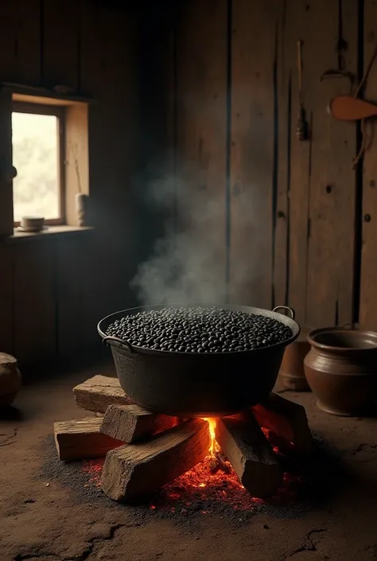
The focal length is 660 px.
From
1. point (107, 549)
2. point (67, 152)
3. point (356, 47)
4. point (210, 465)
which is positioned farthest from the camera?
point (67, 152)

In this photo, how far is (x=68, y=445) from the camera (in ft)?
10.8

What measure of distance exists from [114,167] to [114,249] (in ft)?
2.18

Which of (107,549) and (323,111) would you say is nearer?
(107,549)

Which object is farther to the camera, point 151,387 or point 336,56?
point 336,56

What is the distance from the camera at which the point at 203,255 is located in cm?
530

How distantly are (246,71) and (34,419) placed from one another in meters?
2.90

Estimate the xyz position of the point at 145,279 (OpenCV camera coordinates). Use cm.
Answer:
(-37, -1, 570)

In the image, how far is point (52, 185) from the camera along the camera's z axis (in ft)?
16.8

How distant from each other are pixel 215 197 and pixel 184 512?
288 cm

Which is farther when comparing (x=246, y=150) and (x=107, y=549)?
(x=246, y=150)

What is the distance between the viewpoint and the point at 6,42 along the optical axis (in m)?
4.37

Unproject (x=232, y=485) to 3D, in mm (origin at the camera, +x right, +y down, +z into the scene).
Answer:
(204, 946, 3068)

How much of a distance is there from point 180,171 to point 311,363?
2049mm

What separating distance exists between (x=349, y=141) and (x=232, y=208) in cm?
107

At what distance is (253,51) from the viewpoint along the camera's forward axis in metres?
4.86

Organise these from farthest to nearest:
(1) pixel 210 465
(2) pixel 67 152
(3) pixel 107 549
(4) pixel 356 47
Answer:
1. (2) pixel 67 152
2. (4) pixel 356 47
3. (1) pixel 210 465
4. (3) pixel 107 549

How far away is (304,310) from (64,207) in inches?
80.0

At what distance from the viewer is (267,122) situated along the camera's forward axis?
4.84m

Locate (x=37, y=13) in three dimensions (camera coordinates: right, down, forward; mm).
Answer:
(-1043, -1849, 4586)

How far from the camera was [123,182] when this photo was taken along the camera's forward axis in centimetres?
547

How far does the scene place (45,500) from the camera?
2953mm

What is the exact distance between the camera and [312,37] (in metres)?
4.52
